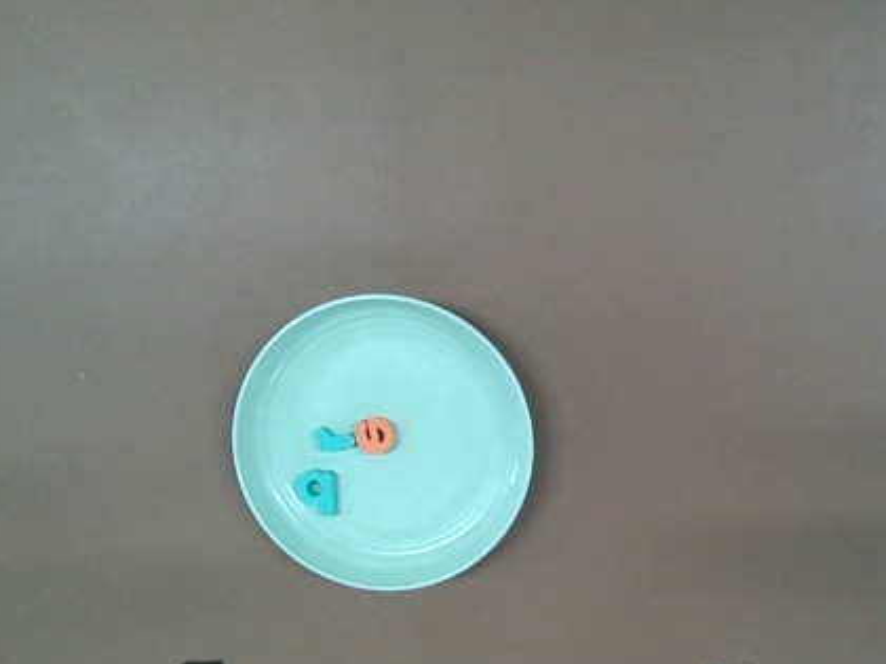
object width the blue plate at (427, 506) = 19.8 centimeters
